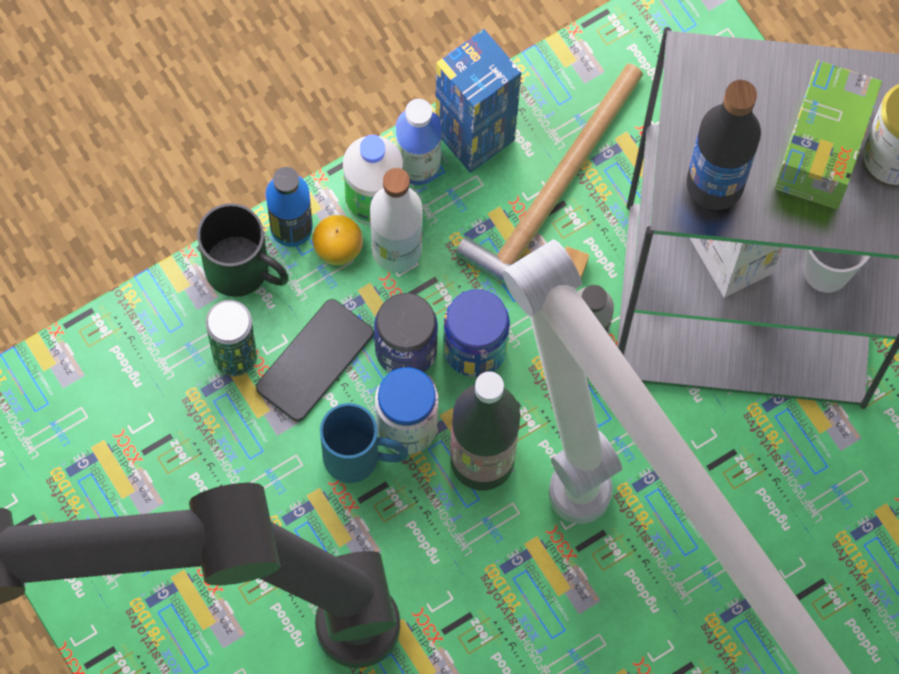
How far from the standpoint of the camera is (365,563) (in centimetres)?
307.0

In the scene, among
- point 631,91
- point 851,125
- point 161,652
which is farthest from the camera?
point 631,91

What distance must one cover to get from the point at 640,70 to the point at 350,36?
1.012 meters

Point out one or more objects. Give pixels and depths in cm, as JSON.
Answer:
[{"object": "bottle", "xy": [485, 433], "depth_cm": 310.3}, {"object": "jar", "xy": [476, 333], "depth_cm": 323.8}]

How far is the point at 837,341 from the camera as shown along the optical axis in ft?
10.987

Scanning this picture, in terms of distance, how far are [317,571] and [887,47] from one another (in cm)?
183.8

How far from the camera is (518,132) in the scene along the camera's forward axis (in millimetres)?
3439

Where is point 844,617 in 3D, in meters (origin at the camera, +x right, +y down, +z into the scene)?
(0.458, 0.325, 3.258)

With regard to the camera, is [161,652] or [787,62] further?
[161,652]

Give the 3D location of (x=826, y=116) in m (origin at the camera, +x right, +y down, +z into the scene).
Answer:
(0.377, -0.221, 2.812)

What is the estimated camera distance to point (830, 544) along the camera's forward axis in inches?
129.32

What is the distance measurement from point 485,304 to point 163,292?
0.403 metres

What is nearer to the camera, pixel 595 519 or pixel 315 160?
pixel 595 519

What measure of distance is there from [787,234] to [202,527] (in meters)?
0.665

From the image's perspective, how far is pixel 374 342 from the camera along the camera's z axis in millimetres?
3353

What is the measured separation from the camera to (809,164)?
9.173 ft

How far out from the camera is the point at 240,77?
14.243 ft

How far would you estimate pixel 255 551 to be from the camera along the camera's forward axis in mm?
2681
